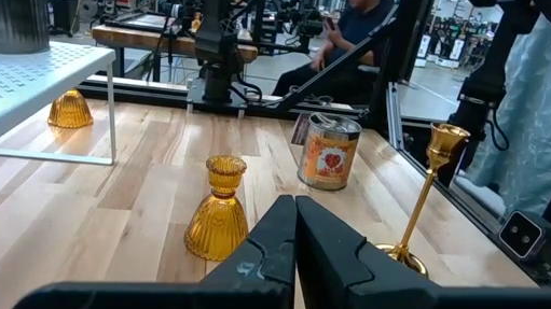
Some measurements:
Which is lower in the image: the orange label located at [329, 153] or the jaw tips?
In the image, the jaw tips appear lower than the orange label located at [329, 153].
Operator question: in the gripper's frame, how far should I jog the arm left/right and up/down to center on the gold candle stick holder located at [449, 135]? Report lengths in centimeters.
You'd move 14.9 cm to the right and 2.8 cm down.
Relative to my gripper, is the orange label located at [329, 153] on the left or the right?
Hmm, right.
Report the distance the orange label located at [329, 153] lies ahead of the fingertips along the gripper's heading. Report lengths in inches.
That'd be 14.4 in.
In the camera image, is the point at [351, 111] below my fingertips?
No.
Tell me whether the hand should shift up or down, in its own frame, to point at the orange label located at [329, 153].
To aim directly at the orange label located at [329, 153], the end effector must shift, in its own frame, down.
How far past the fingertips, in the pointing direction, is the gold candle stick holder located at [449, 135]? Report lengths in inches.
Close to 7.6 in.
